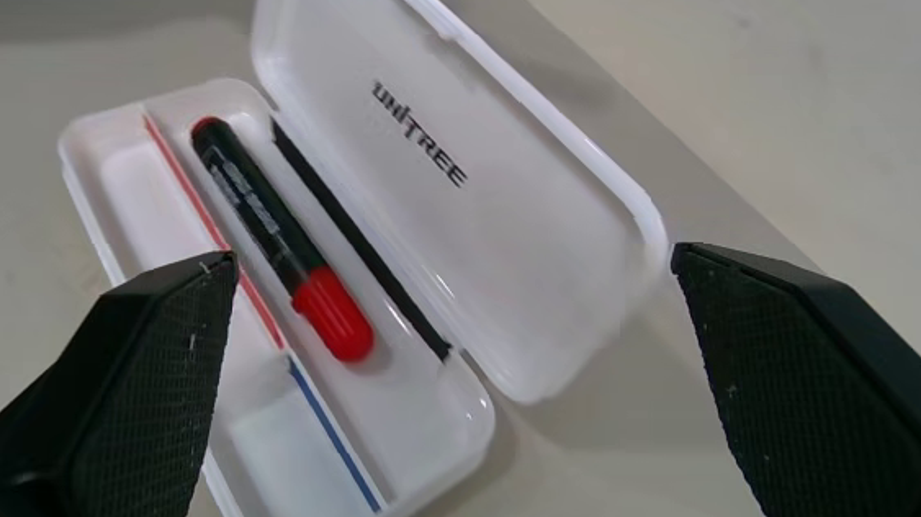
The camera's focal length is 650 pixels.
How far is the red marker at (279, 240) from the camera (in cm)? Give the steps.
Actual size ≈ 1.7 cm
Opposite edges: (262, 253), (300, 226)
Size in the image = √((300 - 262)² + (253 - 226)²) = 47 px
Depth = focal length · actual size / size in the image = 650 · 1.7 / 47 = 23.5 cm
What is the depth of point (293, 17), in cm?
26.8
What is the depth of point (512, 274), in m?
0.21
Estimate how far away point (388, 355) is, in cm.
22.7
